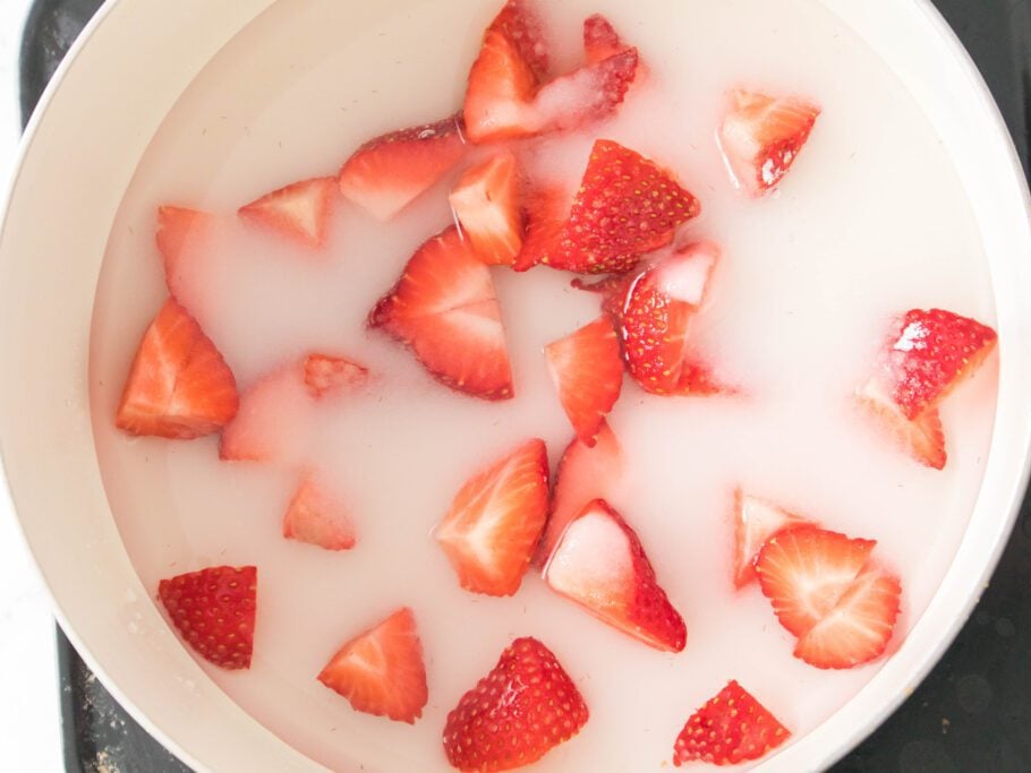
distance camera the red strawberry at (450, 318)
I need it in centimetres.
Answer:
33.3 centimetres.
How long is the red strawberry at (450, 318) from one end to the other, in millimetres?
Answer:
32 millimetres.
